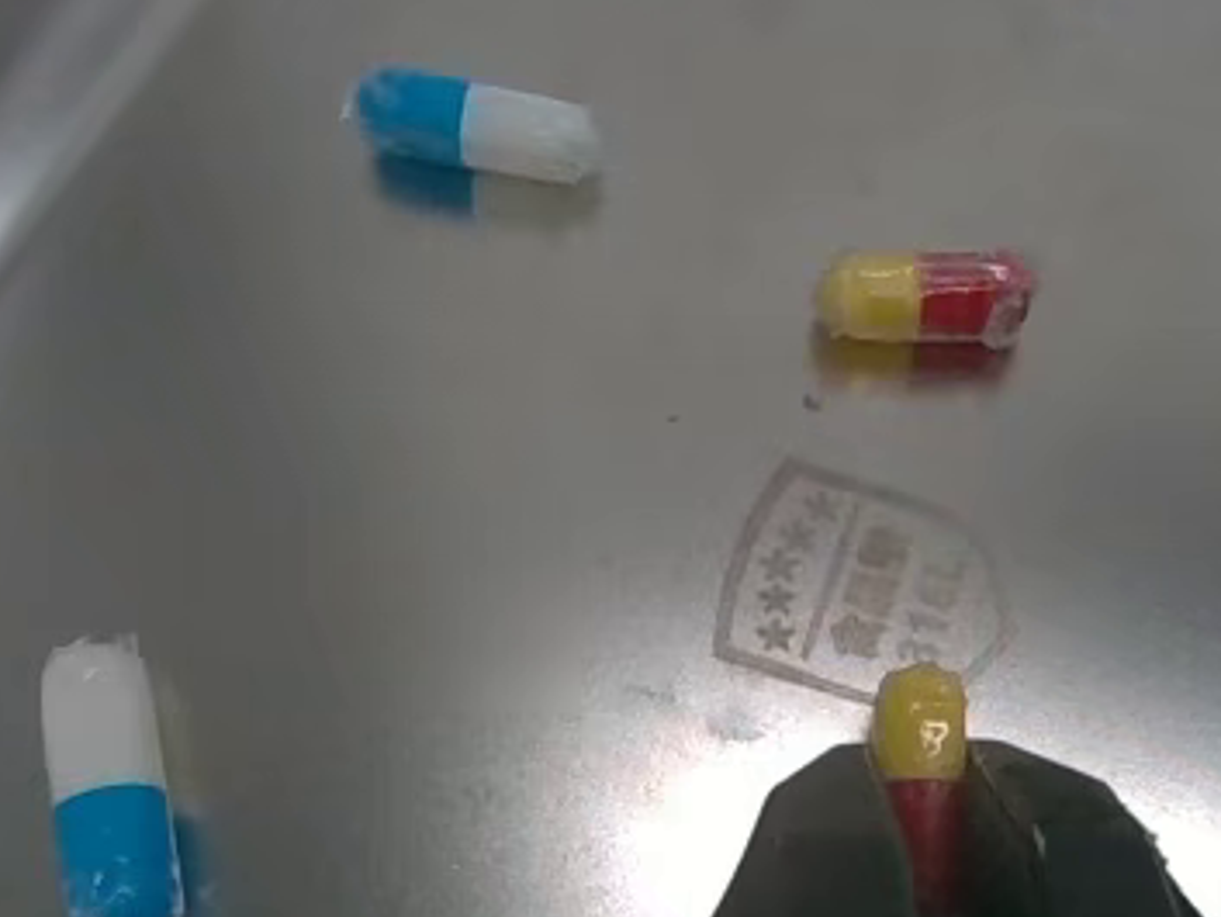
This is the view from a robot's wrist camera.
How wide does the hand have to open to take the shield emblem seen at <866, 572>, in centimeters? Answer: Roughly 2 centimeters
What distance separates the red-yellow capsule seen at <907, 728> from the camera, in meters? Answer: Roughly 0.10 meters
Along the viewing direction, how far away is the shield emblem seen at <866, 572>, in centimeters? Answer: Roughly 12 centimeters
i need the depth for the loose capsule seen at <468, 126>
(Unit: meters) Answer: Roughly 0.13 meters
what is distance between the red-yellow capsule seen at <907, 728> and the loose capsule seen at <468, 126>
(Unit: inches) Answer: Roughly 3 inches
